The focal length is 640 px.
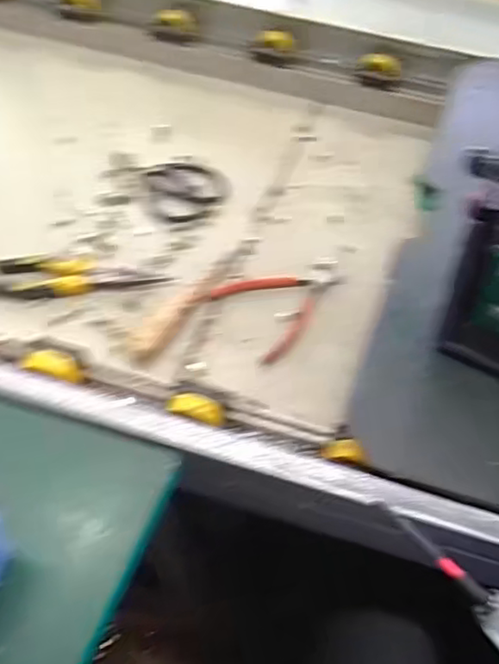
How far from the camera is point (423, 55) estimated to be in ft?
2.628

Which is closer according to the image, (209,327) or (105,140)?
(209,327)

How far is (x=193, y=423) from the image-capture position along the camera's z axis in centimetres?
54.3

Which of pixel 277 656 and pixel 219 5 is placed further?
pixel 219 5

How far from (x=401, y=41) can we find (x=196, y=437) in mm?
582

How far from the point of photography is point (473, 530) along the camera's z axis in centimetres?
47.3

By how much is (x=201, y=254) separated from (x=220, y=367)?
0.142m

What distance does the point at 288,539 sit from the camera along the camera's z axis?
2.570 ft

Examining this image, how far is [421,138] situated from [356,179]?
4.50 inches

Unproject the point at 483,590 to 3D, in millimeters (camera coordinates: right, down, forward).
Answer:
(125, 138, 319)

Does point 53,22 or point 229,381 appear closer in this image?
point 229,381

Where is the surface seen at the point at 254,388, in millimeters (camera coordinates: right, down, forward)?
(7, 60, 657)

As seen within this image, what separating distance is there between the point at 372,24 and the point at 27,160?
1.529 feet

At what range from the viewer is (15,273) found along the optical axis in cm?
73.7

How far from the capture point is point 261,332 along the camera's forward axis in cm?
68.7

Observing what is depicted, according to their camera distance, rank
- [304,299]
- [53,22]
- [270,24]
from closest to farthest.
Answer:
[304,299], [270,24], [53,22]

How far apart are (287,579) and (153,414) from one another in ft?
1.218

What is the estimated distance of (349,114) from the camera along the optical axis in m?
0.856

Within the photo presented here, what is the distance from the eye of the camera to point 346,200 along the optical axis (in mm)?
767

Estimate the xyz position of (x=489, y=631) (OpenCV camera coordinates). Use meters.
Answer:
(0.128, 0.161, 0.319)

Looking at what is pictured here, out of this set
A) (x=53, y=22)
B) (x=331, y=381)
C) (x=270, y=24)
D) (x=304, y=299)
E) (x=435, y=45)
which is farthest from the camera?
(x=53, y=22)

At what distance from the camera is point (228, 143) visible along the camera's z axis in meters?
0.851

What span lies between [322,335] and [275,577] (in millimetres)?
357
